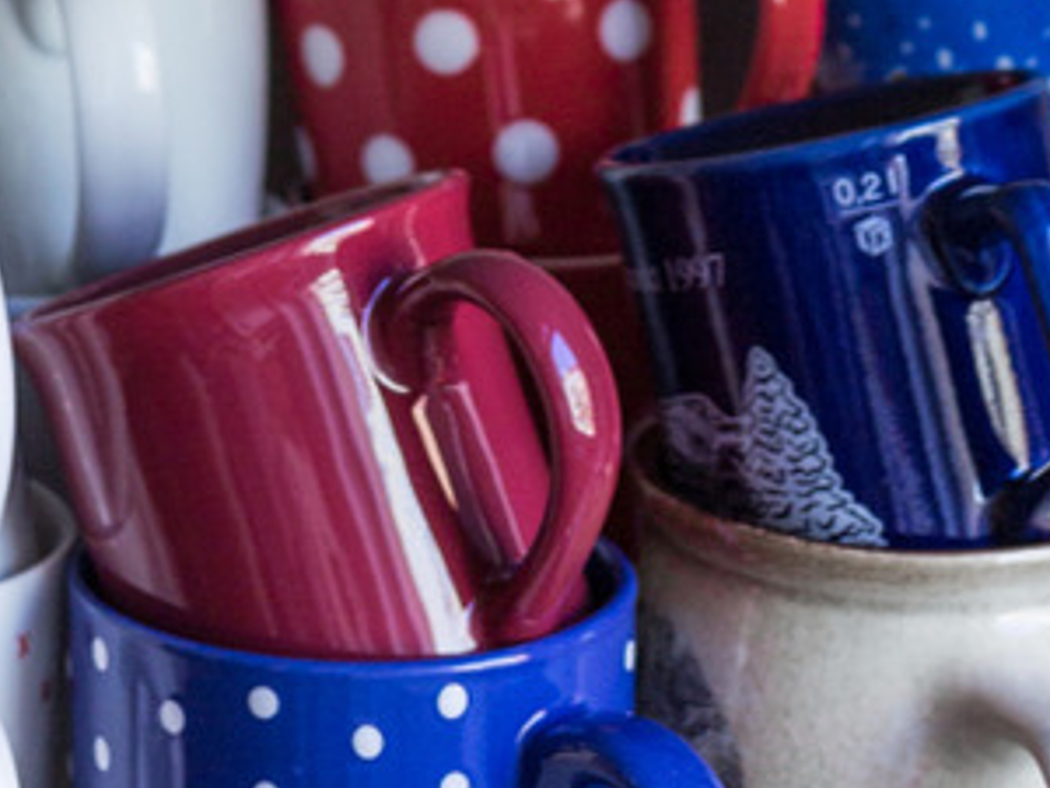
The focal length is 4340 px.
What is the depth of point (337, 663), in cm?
69.0
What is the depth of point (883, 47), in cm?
79.9
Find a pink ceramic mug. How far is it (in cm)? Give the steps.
Position in the image: (337, 432)
Endpoints: (43, 397), (617, 460)
Apparent span = √((617 - 43)² + (460 - 397)²) = 577 px
Real span ≈ 9.2 cm
Distance = focal length · real span / apparent span = 4340 · 9.2 / 577 = 69.2 cm
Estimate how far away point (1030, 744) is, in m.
0.699
